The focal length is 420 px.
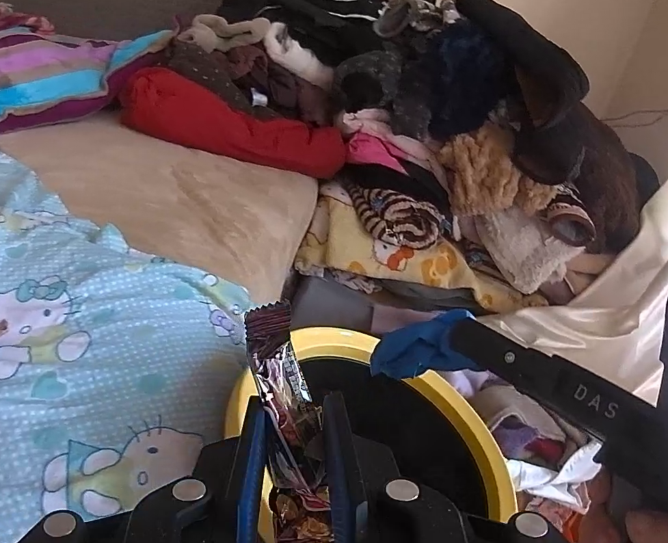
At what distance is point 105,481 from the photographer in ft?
0.69

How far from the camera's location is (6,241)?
33.2 centimetres

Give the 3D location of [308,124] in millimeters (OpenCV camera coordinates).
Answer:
(-56, -354, 967)

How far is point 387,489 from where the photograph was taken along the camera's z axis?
0.07 m

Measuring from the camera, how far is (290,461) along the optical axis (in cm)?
10.5

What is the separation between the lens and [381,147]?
0.96 m

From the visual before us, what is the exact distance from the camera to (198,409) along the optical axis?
0.997 feet

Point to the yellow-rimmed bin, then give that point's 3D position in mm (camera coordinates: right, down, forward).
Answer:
(483, 444), at (153, 168, 377)

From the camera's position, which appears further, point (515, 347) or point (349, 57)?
point (349, 57)

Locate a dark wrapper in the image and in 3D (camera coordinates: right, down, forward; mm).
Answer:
(288, 417), at (-12, 40, 109)

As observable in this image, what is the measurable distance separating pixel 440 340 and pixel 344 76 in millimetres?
824

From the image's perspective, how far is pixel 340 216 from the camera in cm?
96.2

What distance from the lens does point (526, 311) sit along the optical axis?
2.971ft

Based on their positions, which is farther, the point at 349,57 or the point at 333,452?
the point at 349,57

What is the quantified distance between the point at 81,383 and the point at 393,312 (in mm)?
754

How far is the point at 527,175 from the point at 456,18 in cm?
43.0

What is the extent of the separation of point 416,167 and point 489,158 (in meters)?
0.18

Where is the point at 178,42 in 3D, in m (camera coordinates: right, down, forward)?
(-0.334, -0.528, 0.807)

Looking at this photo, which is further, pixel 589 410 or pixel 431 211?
pixel 431 211
